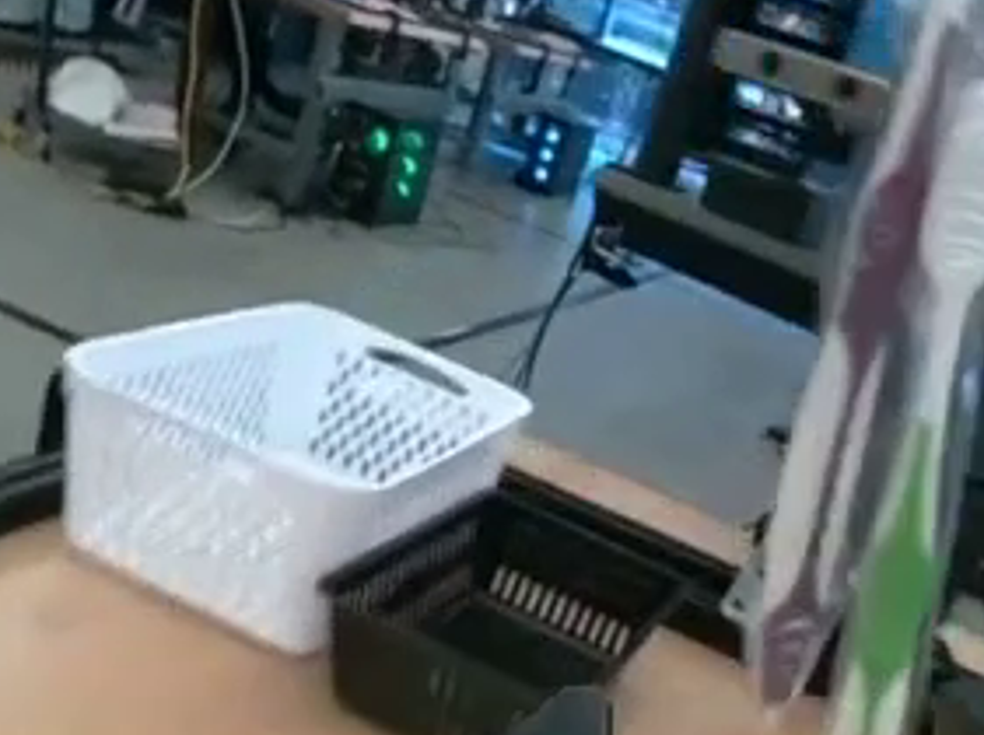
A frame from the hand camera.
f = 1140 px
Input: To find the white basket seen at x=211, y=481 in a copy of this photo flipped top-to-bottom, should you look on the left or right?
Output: Left
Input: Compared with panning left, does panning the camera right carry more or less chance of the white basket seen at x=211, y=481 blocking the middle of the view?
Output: Less
